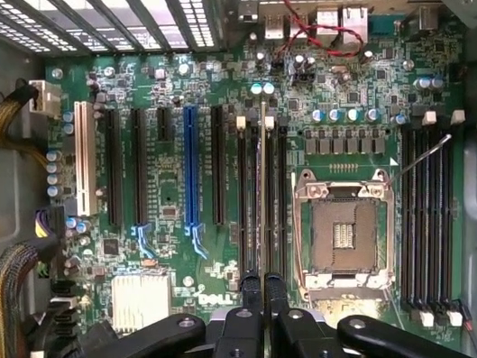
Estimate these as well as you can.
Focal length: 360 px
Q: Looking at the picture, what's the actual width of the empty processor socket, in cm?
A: Measured across, the empty processor socket comes to 5 centimetres.
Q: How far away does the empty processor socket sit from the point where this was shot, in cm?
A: The camera depth at the empty processor socket is 27 centimetres.
